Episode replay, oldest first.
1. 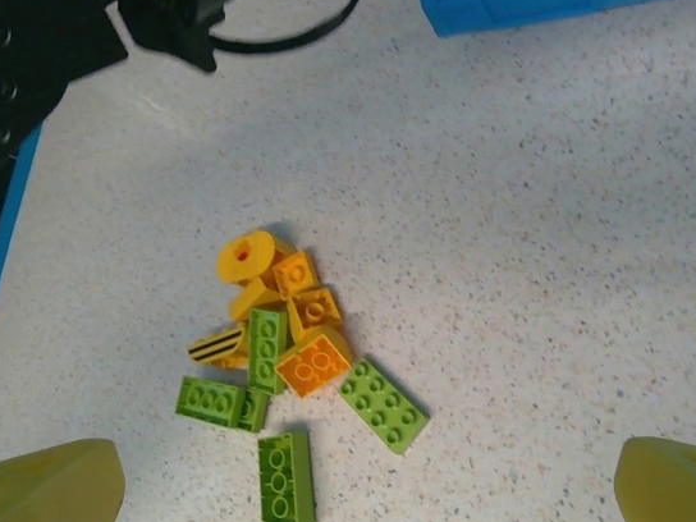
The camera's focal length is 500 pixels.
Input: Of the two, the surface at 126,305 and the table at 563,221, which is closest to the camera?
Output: the table at 563,221
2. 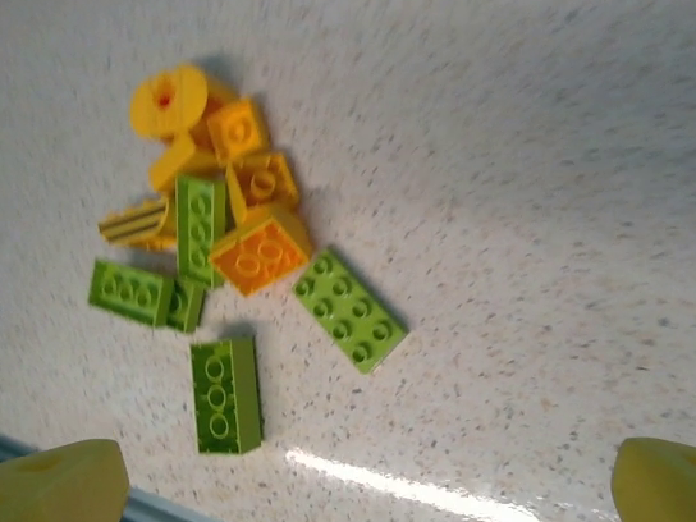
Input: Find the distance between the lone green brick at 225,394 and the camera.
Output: 0.280 metres
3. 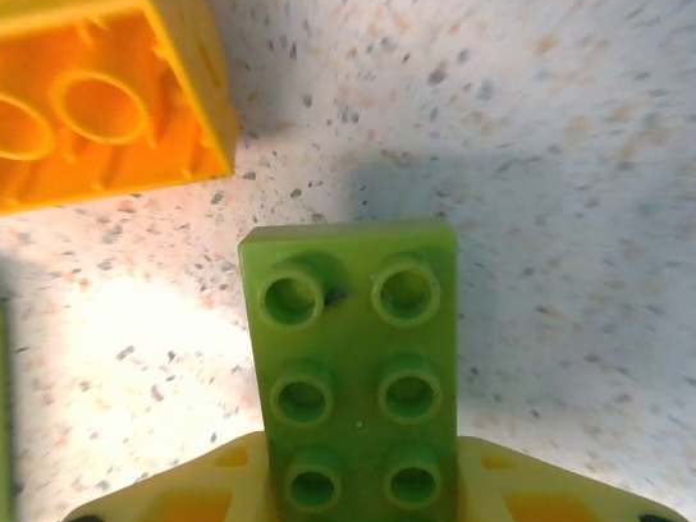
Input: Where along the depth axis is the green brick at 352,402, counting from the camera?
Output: 0.077 metres
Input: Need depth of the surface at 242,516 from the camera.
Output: 0.063 metres
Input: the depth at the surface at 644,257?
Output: 0.103 metres
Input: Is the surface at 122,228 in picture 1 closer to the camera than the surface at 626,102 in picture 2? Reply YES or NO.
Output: NO
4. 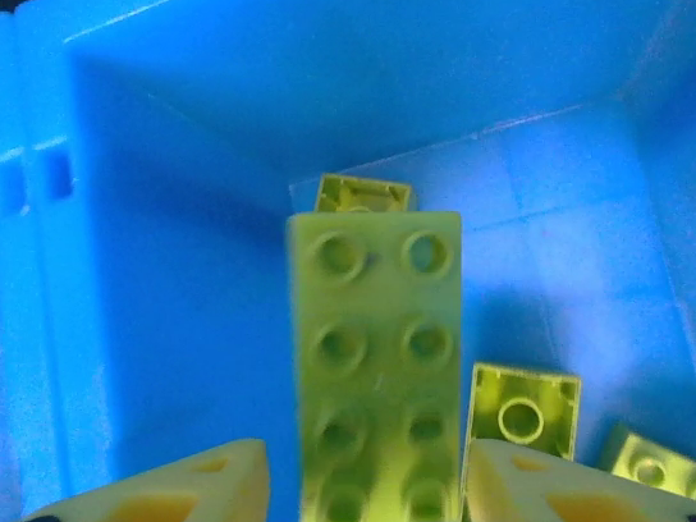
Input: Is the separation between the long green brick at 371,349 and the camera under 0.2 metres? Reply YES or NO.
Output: YES
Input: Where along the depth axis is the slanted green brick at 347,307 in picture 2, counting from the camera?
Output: 0.262 metres
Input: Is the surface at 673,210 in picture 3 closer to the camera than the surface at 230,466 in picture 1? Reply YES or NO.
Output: YES
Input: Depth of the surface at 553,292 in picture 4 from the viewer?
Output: 0.170 metres
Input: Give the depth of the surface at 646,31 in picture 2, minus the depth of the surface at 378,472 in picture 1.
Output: -0.113 metres
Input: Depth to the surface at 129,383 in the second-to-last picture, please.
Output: 0.115 metres
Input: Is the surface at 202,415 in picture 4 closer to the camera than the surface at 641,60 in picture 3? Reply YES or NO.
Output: NO
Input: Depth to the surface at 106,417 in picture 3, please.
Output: 0.118 metres
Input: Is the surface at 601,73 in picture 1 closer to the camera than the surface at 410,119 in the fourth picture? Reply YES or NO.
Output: NO
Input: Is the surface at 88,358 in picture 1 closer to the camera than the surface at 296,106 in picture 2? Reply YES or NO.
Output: NO
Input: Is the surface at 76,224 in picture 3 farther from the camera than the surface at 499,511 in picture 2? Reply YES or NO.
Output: NO
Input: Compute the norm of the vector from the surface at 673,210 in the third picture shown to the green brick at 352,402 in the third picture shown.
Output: 0.077 metres
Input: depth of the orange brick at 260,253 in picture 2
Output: 0.268 metres
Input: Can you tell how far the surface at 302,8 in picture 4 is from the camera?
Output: 0.105 metres
